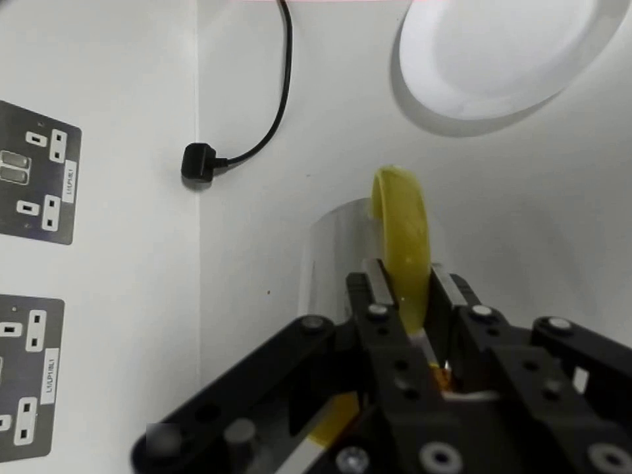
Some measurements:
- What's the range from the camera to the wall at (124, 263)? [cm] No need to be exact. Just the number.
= 53
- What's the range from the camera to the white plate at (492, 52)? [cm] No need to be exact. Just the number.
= 39
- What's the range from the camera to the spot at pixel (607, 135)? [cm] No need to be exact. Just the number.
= 32
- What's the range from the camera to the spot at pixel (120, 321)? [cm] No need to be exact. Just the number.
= 50
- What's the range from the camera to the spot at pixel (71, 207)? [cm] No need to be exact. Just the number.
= 50
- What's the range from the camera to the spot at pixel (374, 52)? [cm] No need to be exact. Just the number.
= 48
